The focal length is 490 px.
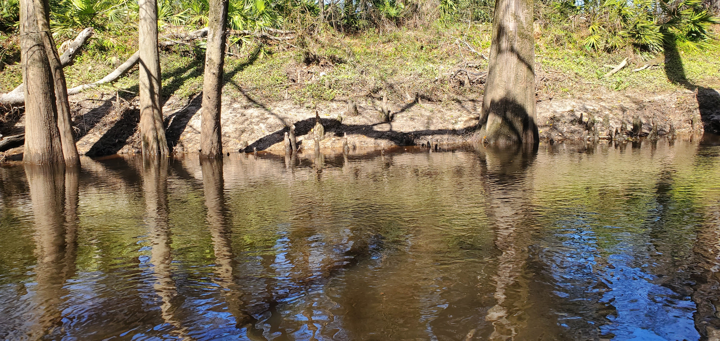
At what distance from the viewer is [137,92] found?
50.5 ft

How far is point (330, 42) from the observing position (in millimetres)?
20234

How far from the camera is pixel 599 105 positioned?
15.2m

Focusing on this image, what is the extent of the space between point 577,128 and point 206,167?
1010cm

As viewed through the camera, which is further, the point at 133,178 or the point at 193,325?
the point at 133,178

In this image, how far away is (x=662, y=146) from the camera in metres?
11.3

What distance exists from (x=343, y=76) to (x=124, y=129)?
24.2 feet

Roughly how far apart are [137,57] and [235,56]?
399 centimetres

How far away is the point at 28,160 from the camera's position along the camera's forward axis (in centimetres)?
1077

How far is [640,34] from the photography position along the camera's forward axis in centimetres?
1952

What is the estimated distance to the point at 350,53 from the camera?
65.4 feet

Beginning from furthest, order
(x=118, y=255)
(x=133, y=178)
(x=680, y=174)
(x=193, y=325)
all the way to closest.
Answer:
(x=133, y=178)
(x=680, y=174)
(x=118, y=255)
(x=193, y=325)

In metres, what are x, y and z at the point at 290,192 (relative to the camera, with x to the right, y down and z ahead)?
(-0.97, 0.30, 6.93)

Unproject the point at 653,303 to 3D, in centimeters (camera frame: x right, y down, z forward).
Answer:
(172, 78, 290)

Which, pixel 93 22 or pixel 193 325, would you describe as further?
pixel 93 22

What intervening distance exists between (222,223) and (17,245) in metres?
1.80

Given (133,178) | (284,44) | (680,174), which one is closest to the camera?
(680,174)

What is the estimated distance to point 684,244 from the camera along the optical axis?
3.88 metres

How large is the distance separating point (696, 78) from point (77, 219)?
19.4 meters

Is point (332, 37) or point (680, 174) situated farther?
point (332, 37)

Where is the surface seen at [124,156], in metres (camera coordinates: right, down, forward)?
(-6.08, -0.36, 12.73)

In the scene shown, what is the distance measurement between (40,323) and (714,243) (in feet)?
15.5

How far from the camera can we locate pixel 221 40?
10.8 m
